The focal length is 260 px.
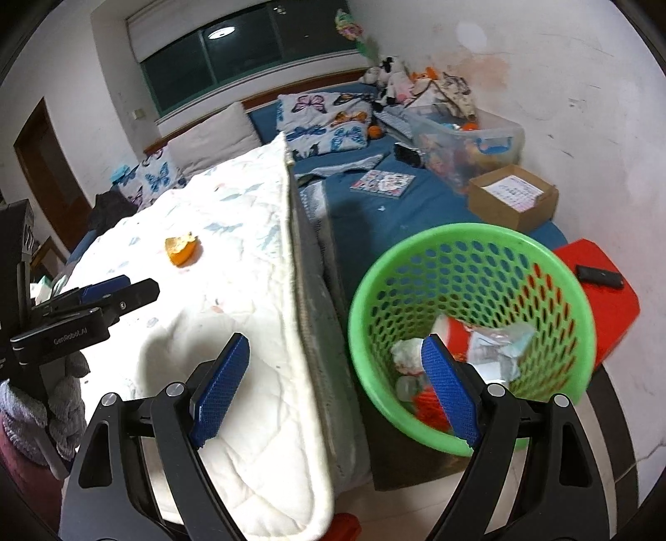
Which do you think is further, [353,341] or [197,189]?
[197,189]

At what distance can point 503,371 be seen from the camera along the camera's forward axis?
27.4 cm

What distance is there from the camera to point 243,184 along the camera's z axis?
0.467 m

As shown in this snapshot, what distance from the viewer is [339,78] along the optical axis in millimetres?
1530

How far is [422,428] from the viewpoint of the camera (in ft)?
0.520

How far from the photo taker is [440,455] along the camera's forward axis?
0.302 metres

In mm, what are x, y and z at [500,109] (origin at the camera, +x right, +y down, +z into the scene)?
(622, -596, 674)

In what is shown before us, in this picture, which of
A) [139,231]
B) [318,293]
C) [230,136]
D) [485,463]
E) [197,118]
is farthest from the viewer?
[197,118]

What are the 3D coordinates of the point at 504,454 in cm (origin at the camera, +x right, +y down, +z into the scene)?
(4.5, 4.9, 4.3)

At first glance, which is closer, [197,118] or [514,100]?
[514,100]

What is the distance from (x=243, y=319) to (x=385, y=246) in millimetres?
539

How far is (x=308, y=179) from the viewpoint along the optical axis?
114.2 centimetres

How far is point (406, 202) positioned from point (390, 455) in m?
0.740

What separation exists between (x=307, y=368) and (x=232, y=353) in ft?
0.328

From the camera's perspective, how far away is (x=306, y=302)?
247 mm

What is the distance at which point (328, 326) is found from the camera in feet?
0.999

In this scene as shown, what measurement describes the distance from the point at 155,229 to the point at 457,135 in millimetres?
858

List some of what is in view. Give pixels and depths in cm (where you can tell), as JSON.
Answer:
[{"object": "cardboard box", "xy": [512, 200]}, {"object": "blue sheet", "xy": [400, 212], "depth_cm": 79.2}, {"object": "black remote", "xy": [600, 277]}, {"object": "red stool", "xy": [612, 308]}, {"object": "green mesh basket", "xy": [458, 233]}, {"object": "white quilted blanket", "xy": [233, 258], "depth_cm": 30.0}]
